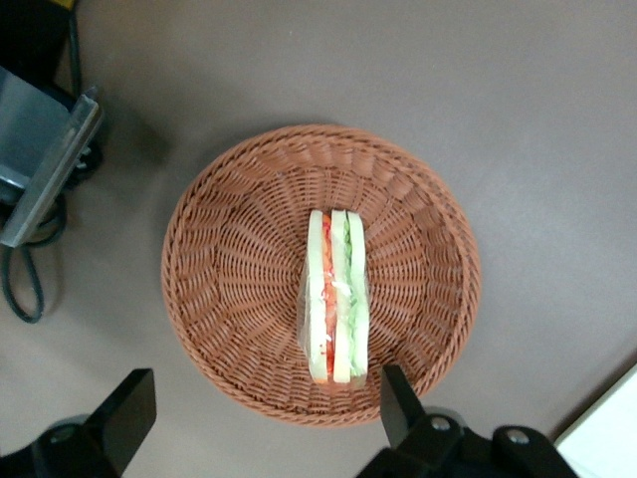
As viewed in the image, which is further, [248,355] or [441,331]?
[248,355]

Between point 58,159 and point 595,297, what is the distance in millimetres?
514

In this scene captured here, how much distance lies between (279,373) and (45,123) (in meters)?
0.32

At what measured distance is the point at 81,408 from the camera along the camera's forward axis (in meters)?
0.47

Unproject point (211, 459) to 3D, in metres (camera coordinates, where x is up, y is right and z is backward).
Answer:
(-0.267, -0.136, -0.475)

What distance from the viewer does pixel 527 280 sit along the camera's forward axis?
390 millimetres

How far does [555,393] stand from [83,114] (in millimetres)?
532

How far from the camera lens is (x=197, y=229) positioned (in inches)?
14.43

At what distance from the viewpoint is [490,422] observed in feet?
1.42

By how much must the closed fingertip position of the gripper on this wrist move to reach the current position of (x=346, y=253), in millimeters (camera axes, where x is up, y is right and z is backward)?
(44, 34, -169)

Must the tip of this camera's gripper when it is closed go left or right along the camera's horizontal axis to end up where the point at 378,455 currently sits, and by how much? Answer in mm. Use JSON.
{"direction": "right", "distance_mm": 25}

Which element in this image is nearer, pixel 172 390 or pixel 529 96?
pixel 529 96

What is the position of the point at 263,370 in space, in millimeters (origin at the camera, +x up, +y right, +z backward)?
(-135, -62, -410)

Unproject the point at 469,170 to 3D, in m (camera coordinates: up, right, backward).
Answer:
(0.070, 0.142, -0.369)

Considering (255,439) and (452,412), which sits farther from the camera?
(255,439)

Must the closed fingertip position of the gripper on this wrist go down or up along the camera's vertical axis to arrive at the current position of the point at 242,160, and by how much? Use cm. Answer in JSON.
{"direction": "up", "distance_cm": 12.3}

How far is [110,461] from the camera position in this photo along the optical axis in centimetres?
11.2

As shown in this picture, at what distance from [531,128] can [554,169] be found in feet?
0.15

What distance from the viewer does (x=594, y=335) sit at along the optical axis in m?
0.40

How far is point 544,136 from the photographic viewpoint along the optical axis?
357 mm

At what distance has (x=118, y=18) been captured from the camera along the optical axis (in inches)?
14.28

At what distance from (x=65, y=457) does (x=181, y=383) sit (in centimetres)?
39.1

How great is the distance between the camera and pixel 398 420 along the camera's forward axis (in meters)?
0.12

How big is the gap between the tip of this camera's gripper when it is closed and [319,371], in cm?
13.2

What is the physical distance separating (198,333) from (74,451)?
30.1 cm

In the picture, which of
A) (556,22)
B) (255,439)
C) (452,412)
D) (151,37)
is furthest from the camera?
(255,439)

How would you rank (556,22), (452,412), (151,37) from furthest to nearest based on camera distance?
(452,412), (151,37), (556,22)
